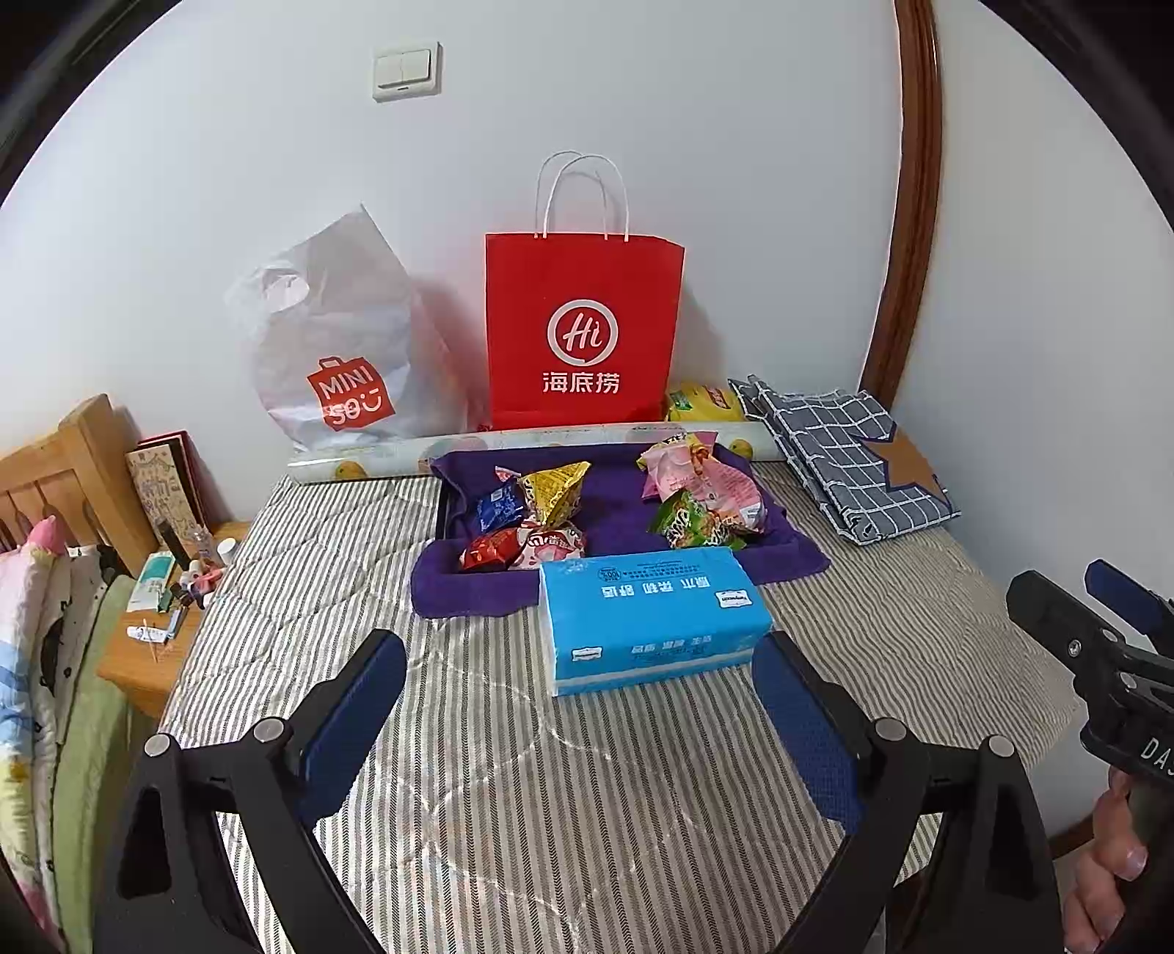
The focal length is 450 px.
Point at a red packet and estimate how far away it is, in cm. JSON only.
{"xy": [489, 551], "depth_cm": 36.9}
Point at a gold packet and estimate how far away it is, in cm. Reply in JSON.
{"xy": [555, 492], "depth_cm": 39.8}
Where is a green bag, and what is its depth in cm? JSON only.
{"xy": [685, 525], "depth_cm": 39.5}
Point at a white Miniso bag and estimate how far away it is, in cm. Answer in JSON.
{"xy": [338, 353], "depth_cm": 42.1}
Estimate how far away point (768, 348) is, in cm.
66.6
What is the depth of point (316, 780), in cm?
5.9
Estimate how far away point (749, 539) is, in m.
0.432
